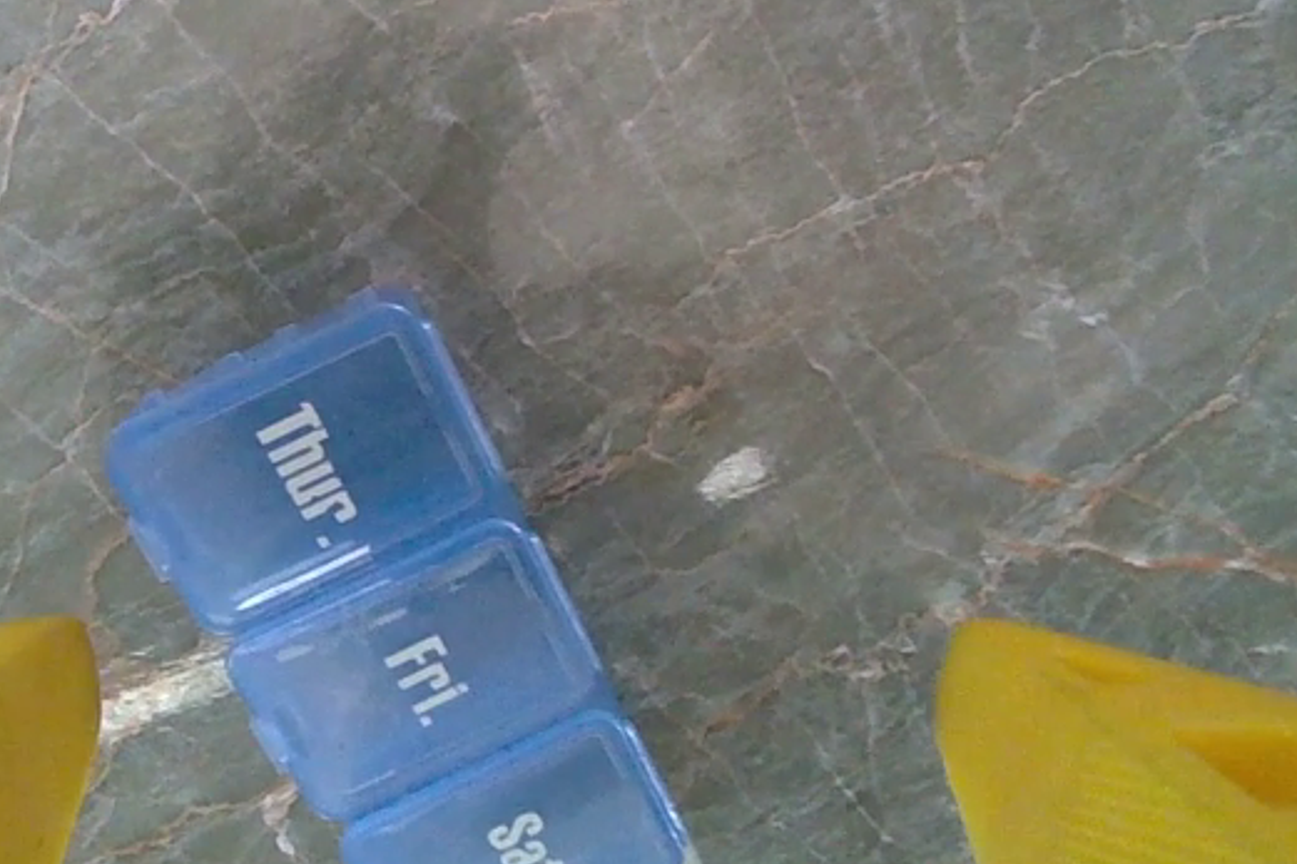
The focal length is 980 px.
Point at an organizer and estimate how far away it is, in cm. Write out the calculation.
Location: (317, 489)
Edges: (260, 738), (560, 587)
Span in the image = √((560 - 260)² + (738 - 587)²) = 336 px
True span ≈ 4.1 cm
Distance = focal length × true span / span in the image = 980 × 4.1 / 336 = 12.0 cm
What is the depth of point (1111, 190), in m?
0.14
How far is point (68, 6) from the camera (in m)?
0.12
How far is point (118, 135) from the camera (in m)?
0.12
